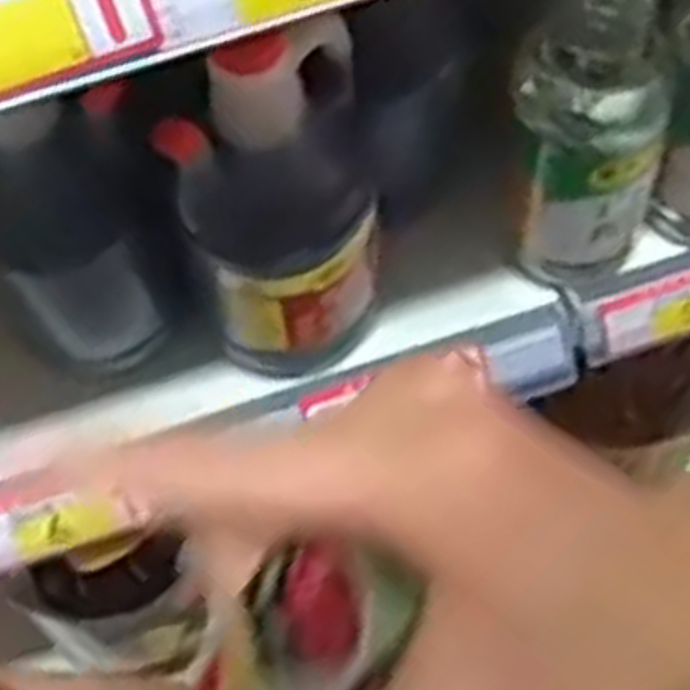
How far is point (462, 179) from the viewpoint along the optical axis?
0.650 m

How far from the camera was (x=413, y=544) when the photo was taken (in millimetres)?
291

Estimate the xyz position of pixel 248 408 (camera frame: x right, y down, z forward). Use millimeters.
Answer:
(-45, 29, 666)

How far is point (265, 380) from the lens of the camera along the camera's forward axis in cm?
66.4

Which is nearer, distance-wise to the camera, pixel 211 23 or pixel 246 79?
pixel 211 23

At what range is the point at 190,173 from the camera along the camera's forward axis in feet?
1.742

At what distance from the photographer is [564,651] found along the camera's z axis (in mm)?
303

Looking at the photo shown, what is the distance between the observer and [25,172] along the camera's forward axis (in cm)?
53.5

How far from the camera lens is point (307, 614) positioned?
295 mm

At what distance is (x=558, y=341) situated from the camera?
0.687 meters

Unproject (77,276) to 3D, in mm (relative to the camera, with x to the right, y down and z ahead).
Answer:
(-114, -29, 605)

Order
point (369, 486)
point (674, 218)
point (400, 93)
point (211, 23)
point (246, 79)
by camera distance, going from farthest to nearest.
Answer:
point (674, 218) → point (400, 93) → point (246, 79) → point (211, 23) → point (369, 486)

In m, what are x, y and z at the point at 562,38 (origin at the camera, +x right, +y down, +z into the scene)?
(0.083, -0.117, 0.540)

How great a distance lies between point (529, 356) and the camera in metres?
0.688

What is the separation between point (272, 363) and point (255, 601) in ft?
1.218

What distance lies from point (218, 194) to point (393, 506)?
0.889 ft

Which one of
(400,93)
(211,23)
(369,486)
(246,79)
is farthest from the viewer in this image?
(400,93)

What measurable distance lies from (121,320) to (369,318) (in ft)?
0.380

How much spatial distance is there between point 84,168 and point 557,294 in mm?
245

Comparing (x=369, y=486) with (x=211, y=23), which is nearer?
(x=369, y=486)

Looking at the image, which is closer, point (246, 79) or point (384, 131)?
point (246, 79)

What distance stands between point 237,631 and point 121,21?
0.499 feet

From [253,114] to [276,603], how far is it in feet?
0.839
